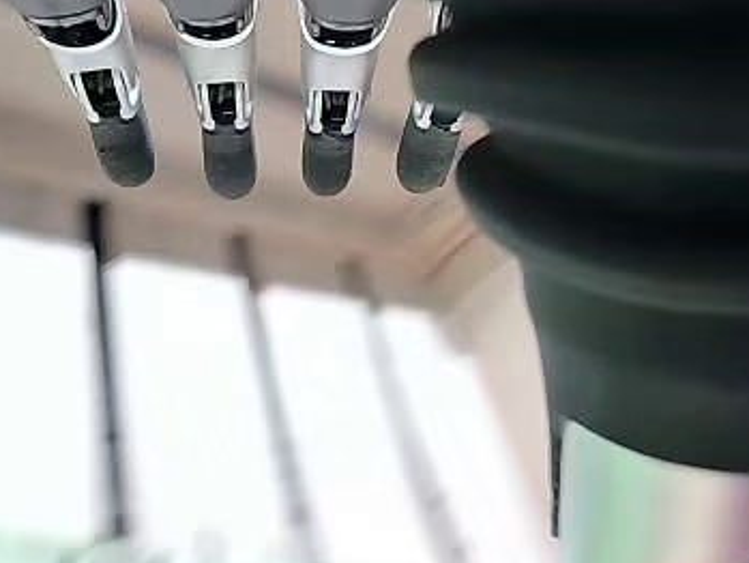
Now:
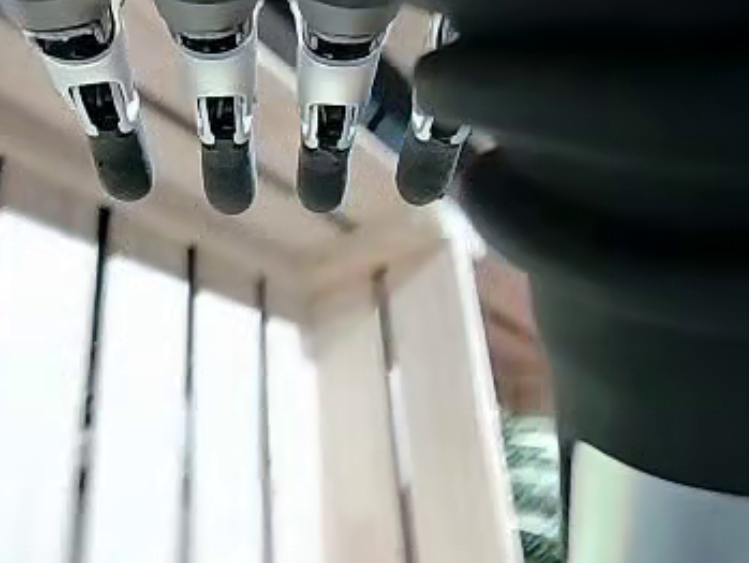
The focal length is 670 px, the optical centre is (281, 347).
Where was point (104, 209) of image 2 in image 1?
[93, 203]
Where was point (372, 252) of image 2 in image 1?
hidden
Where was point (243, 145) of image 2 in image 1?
moved
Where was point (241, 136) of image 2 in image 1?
moved
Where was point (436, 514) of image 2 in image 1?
out of view
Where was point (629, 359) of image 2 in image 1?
on the gripper
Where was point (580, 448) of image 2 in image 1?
on the gripper
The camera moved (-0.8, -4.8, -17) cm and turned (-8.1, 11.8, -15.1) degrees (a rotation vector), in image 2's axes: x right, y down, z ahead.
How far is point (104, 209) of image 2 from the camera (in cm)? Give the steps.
Same point in image 1: (93, 203)
Lens distortion: small
With the camera's turn undone = (93, 203) rotated by (8.1, -11.8, 15.1) degrees = (-14, 14)
Shift in y = 14 - 209 = -195 px
Pixels from centre = 14 - 347 = -333 px
Depth = (focal length * move down - pixels from centre * move ahead) / shift = (670 * (-4.8) - (-333) * (-17)) / (-195) = (-3216 - 5661) / (-195) = -8877 / (-195) = 45.5 cm
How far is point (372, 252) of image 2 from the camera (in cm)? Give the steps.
Same point in image 1: hidden, so can't triangulate
Estimated depth ≈ 54.9 cm
